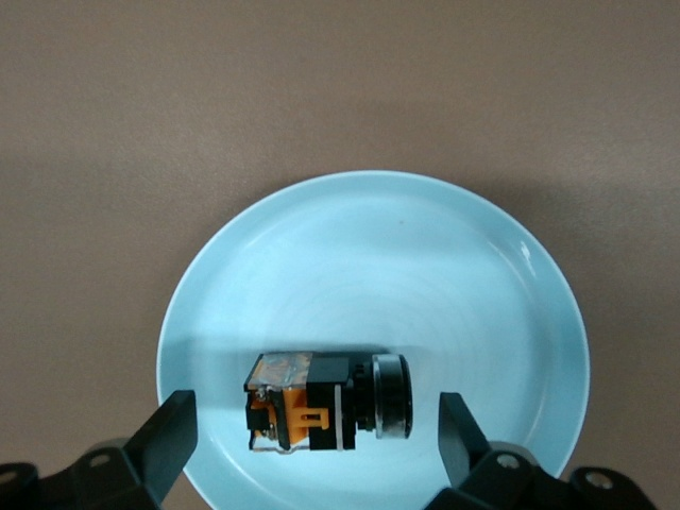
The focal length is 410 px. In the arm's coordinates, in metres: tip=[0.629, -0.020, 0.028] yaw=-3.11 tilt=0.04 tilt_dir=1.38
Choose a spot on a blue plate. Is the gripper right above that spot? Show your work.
Blue plate: at (481, 277)
Where the gripper would land: (317, 415)
Offset right in the image ≈ 0.072 m
Offset up in the image ≈ 0.051 m
Image right, in the arm's axes = (cos(yaw), sin(yaw)) = (cos(-3.11), sin(-3.11)) = (-1.000, -0.032)
Image up, in the arm's axes = (-sin(yaw), cos(yaw)) = (0.032, -1.000)
Move = offset right × image right + offset up × image up = 0.072 × (-1.000, -0.032) + 0.051 × (0.032, -1.000) = (-0.070, -0.053) m
Goal = tip + move = (0.629, -0.020) + (-0.070, -0.053) = (0.559, -0.073) m
Distance to move = √((-0.070)² + (-0.053)²) = 0.088 m
Lined up (within 0.02 m)? 0.088 ≥ 0.02, so no
